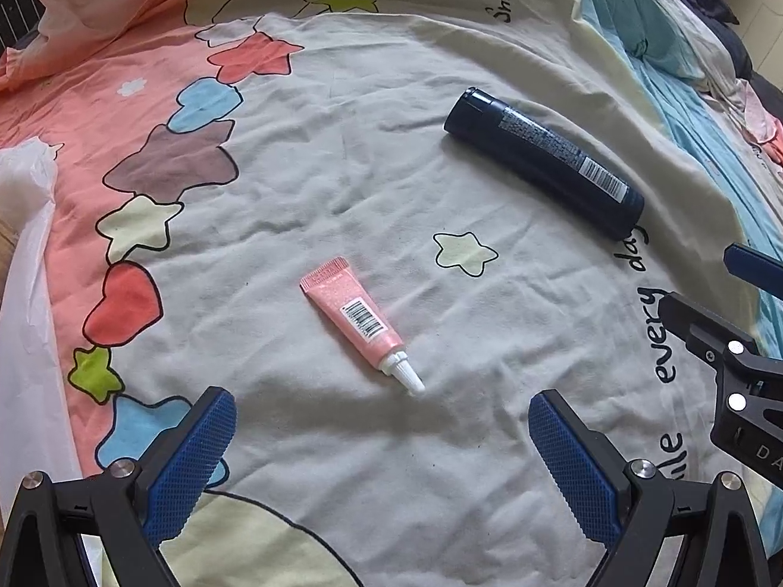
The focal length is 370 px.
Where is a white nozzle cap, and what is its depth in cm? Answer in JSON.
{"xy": [397, 365], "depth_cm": 14.2}
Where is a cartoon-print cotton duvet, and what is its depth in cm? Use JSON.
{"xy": [258, 132], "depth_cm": 20.7}
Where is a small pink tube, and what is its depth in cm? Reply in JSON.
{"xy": [331, 285], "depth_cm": 16.6}
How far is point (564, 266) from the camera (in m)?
0.184
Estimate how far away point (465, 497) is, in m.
0.134
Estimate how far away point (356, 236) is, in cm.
18.1
